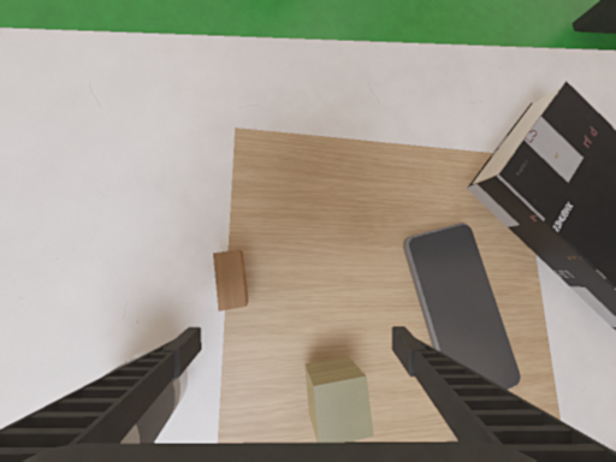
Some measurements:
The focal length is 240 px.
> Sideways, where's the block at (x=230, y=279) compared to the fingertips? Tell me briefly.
Something like 4.7 cm left.
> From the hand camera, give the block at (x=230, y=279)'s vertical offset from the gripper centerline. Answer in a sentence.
The block at (x=230, y=279) is 2.0 cm up.
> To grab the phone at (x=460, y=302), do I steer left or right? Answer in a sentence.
Pretty sure it's right.
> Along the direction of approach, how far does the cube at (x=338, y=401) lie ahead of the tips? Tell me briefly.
About 2.6 cm, forward only.
